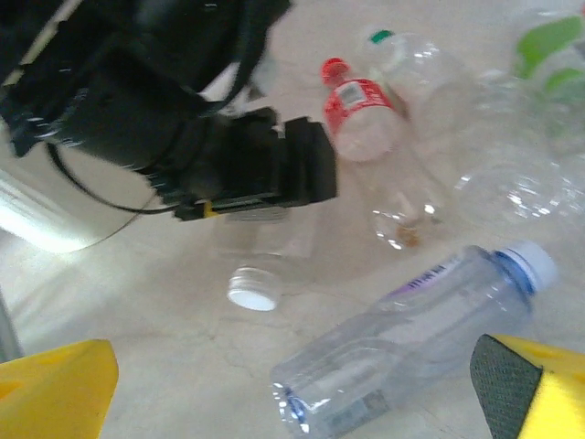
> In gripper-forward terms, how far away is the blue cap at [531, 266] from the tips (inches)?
I'd say 4.4 in.
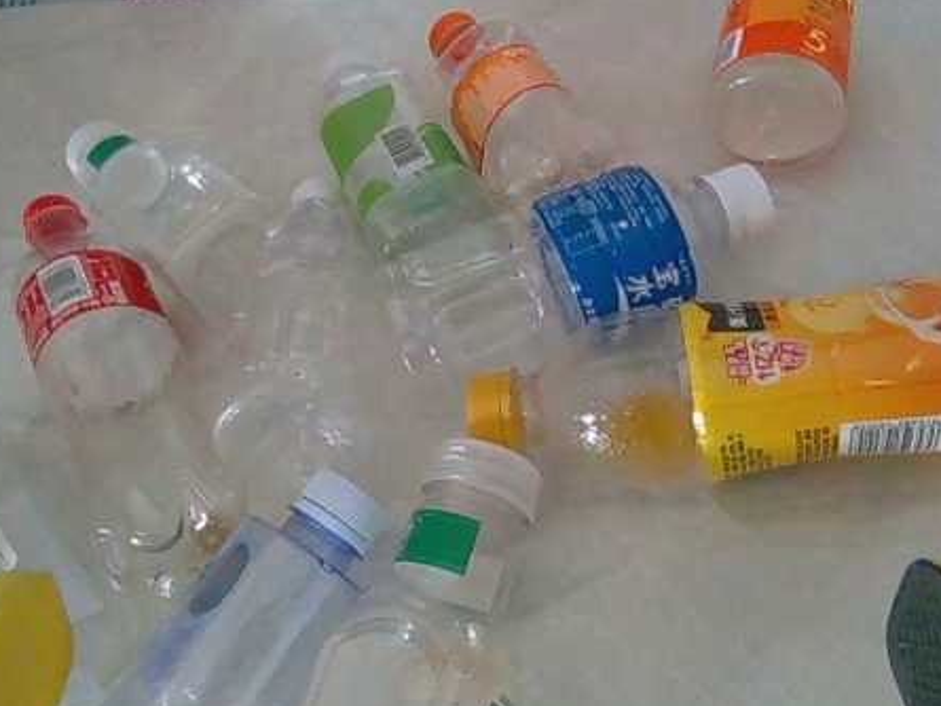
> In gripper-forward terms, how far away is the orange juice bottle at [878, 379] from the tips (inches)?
I'd say 6.0 in.
